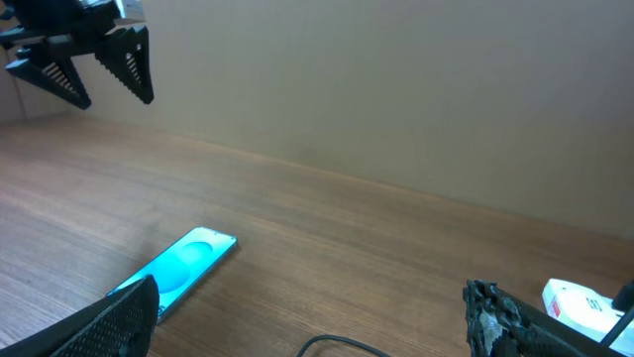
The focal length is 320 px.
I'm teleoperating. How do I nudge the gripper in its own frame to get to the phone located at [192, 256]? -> left by 5.8 inches / down by 6.9 inches / forward by 9.4 inches
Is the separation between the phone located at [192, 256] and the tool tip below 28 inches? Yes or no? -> yes
